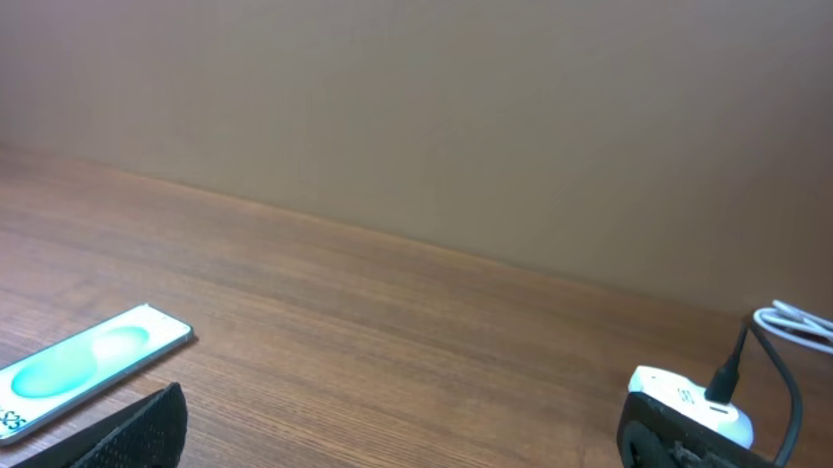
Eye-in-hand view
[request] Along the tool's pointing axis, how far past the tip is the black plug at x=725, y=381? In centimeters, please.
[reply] 17.5 cm
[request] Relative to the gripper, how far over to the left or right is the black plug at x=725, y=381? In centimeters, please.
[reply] 22.5 cm right
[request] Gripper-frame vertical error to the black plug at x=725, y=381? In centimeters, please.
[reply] 14.4 cm down
